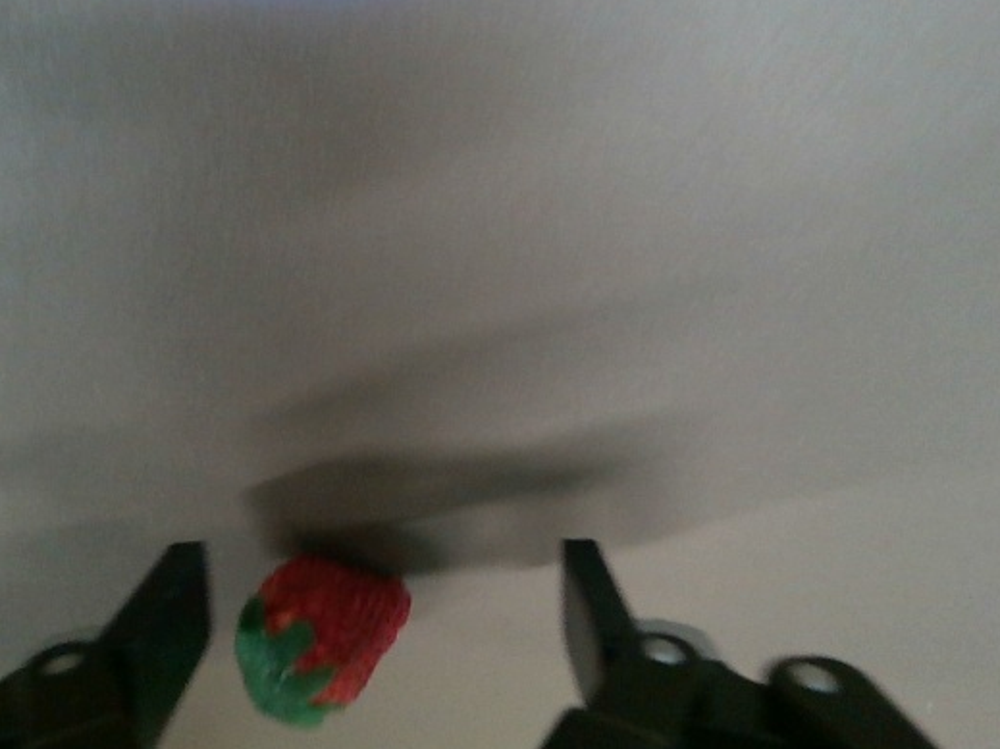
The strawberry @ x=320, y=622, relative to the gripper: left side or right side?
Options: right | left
left
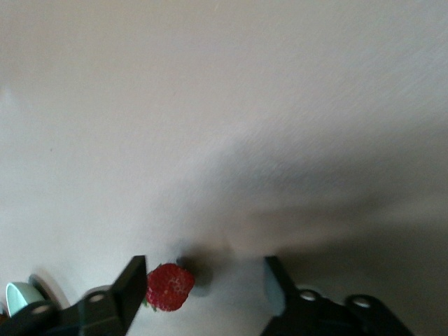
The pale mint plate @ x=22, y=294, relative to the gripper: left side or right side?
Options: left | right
left
